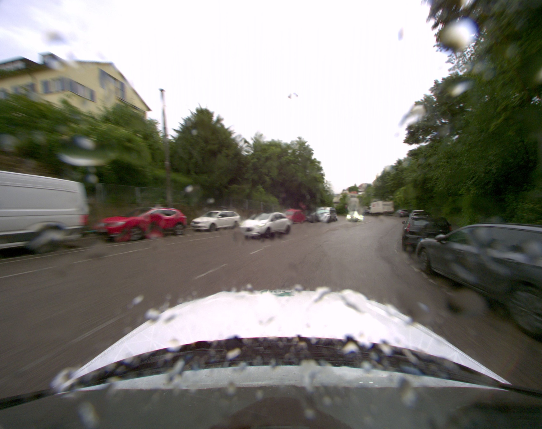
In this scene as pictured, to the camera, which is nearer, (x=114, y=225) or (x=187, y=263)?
(x=187, y=263)

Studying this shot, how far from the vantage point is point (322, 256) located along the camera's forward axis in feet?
23.0

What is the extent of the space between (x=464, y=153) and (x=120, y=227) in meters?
16.3

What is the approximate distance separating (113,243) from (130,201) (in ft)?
20.8

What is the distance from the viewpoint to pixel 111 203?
12.7m

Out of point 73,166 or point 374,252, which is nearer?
point 374,252

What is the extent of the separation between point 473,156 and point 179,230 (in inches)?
600

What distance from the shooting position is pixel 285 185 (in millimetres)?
33524

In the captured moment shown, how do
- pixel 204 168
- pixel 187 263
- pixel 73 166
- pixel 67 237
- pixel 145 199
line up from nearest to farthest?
pixel 187 263 < pixel 67 237 < pixel 73 166 < pixel 145 199 < pixel 204 168

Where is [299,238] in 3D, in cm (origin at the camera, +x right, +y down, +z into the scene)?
(132, 134, 1076)

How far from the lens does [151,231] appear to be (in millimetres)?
10355

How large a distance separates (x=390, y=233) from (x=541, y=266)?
12.3m

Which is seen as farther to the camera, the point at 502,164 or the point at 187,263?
the point at 502,164

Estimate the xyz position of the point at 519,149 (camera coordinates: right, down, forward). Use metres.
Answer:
(9.12, -2.35, 7.57)

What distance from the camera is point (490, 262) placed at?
3339 mm

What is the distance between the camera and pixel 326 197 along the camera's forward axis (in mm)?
41295

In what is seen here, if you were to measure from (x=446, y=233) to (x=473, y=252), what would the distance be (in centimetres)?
112

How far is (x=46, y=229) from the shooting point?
698 centimetres

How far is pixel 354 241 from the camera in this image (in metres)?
10.1

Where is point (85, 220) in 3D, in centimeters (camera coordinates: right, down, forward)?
(-741, 26, 792)

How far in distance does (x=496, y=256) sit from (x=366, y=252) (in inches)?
176

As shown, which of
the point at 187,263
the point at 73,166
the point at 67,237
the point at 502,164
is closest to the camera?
the point at 187,263

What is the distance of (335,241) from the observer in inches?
399
